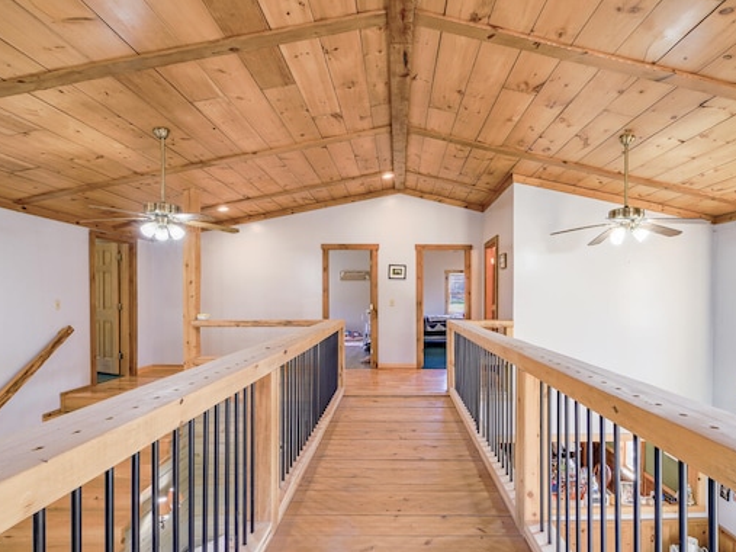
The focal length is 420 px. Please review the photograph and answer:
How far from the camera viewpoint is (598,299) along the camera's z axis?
15.4ft

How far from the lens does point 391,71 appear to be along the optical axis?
299cm

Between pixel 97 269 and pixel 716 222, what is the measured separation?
8583 mm

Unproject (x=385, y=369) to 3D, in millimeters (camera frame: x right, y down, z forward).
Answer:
(285, 1437, 6335)

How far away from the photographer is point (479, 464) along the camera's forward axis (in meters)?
2.53

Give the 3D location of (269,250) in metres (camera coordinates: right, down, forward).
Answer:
(-1.55, -0.40, 6.81)

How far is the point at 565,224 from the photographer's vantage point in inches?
187

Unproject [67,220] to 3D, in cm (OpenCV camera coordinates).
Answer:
(-382, -71, 566)

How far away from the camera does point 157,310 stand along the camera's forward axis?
279 inches

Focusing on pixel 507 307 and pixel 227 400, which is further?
pixel 507 307

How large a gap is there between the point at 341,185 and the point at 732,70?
4.33 meters

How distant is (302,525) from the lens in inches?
77.1

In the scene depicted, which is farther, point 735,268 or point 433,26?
point 735,268

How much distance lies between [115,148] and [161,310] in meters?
3.99

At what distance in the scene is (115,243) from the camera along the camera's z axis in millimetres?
6616

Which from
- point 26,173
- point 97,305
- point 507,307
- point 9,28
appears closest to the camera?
point 9,28

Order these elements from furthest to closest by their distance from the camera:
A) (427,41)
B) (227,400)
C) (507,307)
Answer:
(507,307) > (427,41) > (227,400)

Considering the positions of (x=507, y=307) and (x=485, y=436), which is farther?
(x=507, y=307)

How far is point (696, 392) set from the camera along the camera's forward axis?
4.66 metres

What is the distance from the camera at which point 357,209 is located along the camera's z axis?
6.68m

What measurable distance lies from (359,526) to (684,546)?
1404mm

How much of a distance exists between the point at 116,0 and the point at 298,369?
79.7 inches

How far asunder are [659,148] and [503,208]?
6.65ft
